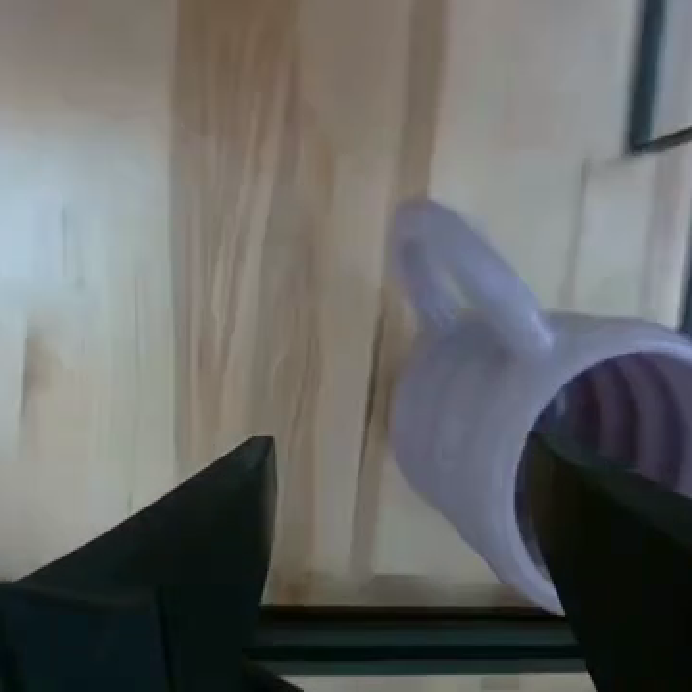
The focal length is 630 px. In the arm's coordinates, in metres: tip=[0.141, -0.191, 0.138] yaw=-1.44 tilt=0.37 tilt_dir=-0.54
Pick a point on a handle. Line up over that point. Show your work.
Handle: at (443, 252)
Going straight down, the gripper lands at: (282, 377)
Gap right in the image ≈ 0.036 m
Gap up in the image ≈ 0.044 m
Image right, in the arm's axes = (cos(yaw), sin(yaw)) = (cos(-1.44), sin(-1.44)) = (0.130, -0.991)
Image up, in the arm's axes = (-sin(yaw), cos(yaw)) = (0.991, 0.130)
Move = gap right × image right + gap up × image up = 0.036 × (0.130, -0.991) + 0.044 × (0.991, 0.130) = (0.048, -0.030) m
Target = tip + move = (0.141, -0.191) + (0.048, -0.030) = (0.189, -0.221) m
Length of the move = √(0.048² + (-0.030)²) = 0.057 m
Lined up before the move (within 0.02 m)? 0.057 ≥ 0.02, so no
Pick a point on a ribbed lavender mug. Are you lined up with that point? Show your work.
Ribbed lavender mug: at (516, 368)
Going straight down, the gripper lands at: (282, 377)
Gap right in the image ≈ 0.048 m
Gap up in the image ≈ 0.012 m
Image right, in the arm's axes = (cos(yaw), sin(yaw)) = (cos(-1.44), sin(-1.44)) = (0.130, -0.991)
Image up, in the arm's axes = (-sin(yaw), cos(yaw)) = (0.991, 0.130)
Move = gap right × image right + gap up × image up = 0.048 × (0.130, -0.991) + 0.012 × (0.991, 0.130) = (0.018, -0.046) m
Target = tip + move = (0.141, -0.191) + (0.018, -0.046) = (0.159, -0.237) m
Length of the move = √(0.018² + (-0.046)²) = 0.049 m
Lined up (within 0.02 m)? 0.049 ≥ 0.02, so no
